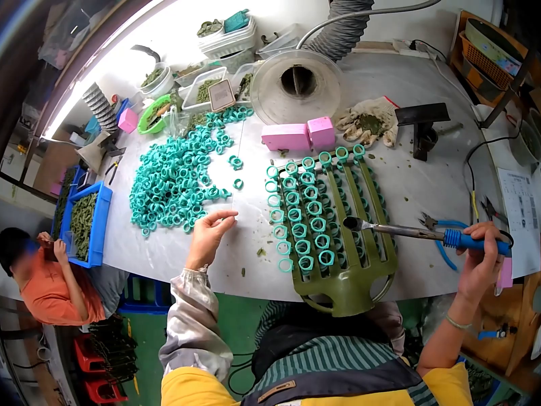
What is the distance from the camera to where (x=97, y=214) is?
0.648m

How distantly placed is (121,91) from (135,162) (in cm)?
63.3

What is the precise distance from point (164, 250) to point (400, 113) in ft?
2.413

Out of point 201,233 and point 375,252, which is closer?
point 375,252

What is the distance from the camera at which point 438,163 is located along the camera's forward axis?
39.2cm

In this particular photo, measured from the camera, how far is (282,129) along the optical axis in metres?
0.473

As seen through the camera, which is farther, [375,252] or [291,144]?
[291,144]

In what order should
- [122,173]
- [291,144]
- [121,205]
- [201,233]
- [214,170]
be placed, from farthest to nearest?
[122,173], [121,205], [214,170], [291,144], [201,233]

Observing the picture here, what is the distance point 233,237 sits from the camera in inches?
19.37

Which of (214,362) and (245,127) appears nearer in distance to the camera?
(214,362)

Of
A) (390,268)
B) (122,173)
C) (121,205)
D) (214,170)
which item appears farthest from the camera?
(122,173)

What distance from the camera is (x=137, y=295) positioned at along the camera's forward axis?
1.386 m

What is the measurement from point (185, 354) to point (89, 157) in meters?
1.020

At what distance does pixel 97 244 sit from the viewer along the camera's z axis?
2.061ft

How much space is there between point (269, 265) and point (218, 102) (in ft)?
1.656

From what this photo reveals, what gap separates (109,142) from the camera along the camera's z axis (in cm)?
78.0

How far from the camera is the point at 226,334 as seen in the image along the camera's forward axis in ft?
3.627

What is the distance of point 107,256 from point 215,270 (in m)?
0.539

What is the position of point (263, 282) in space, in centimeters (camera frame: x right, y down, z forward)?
(-1.5, 17.2, 43.0)

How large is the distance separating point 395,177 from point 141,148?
93.6 cm

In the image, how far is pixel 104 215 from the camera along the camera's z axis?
2.299 feet

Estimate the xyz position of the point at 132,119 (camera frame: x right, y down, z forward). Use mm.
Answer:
(-717, -445, 847)

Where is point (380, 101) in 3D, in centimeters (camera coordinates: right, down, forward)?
(30.3, -28.5, 47.1)
